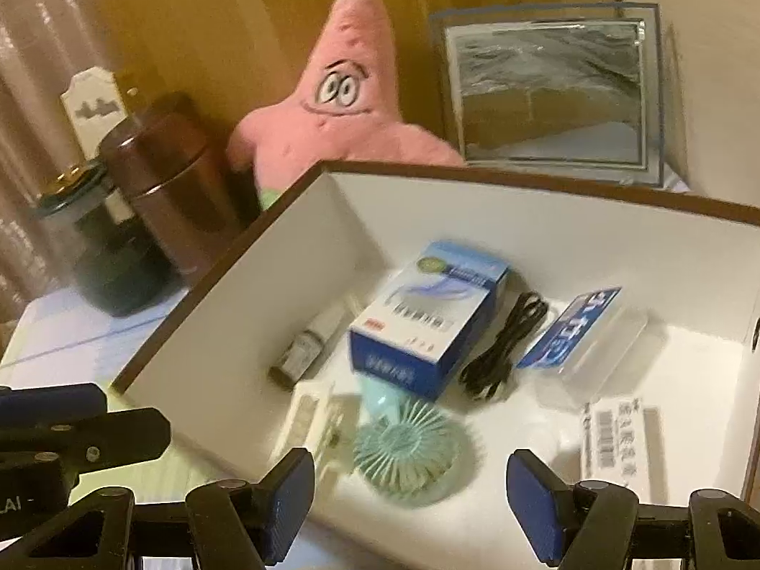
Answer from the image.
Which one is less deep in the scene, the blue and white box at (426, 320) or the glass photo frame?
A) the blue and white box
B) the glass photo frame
A
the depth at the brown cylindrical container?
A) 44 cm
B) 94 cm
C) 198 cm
A
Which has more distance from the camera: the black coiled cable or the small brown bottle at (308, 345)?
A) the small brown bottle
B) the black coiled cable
A
